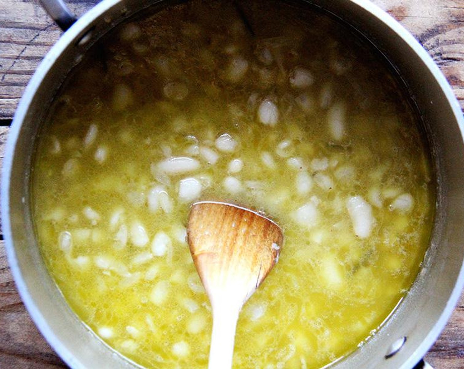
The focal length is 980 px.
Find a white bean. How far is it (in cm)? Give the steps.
Position in the image: (360, 215)
Edge pixels: (354, 196), (366, 237)
Apparent size = √((366 − 354)² + (237 − 196)²) = 43 px
Real size ≈ 2.0 cm
Depth = focal length × real size / apparent size = 980 × 2.0 / 43 = 45.6 cm
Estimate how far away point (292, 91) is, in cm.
45.8
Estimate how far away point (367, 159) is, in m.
0.46
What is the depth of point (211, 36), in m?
0.45
